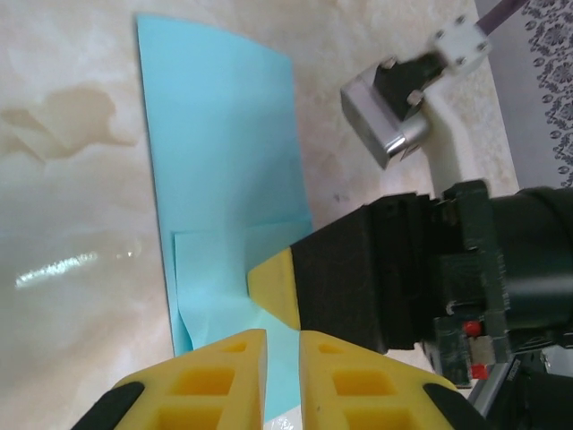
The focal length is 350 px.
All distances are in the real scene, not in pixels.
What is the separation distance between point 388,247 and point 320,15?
197 millimetres

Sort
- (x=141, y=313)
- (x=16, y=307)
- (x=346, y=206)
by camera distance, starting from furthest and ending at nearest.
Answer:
(x=346, y=206) → (x=141, y=313) → (x=16, y=307)

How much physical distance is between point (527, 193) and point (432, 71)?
0.193 ft

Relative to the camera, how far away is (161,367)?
69 millimetres

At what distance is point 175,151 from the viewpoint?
0.530 feet

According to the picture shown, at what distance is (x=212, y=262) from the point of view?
0.167 metres

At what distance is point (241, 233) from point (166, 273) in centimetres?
4.4

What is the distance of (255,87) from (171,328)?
0.136 m

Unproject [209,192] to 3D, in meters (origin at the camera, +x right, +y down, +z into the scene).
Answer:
(-0.035, -0.013, 0.171)

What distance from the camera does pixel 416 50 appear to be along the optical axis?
356mm

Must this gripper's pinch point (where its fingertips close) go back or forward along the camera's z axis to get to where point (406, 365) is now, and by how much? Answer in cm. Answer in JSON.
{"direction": "back", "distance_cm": 2.3}

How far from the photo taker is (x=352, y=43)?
276 millimetres

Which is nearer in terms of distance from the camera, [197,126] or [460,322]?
[460,322]

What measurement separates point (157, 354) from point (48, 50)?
0.125 meters

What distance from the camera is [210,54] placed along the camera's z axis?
7.18 inches

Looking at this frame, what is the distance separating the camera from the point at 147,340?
5.58 inches

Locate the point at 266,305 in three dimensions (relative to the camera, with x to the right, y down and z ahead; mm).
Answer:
(-7, 40, 162)

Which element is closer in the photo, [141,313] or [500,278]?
[500,278]

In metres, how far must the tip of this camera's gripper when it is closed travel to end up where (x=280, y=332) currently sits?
0.098

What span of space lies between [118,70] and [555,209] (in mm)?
177

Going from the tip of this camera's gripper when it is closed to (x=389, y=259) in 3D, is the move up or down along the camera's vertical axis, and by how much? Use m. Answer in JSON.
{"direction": "up", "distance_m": 0.019}

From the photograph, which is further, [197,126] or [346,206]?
[346,206]

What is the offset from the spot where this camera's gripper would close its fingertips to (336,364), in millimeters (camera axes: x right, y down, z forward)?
(10, -5, -23)

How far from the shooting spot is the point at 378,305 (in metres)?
0.131

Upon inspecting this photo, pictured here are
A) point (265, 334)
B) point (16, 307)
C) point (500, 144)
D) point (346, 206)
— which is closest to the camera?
point (265, 334)

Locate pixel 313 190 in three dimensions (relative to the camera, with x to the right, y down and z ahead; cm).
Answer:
(2.1, -1.7, 22.1)

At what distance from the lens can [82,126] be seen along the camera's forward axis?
13.6cm
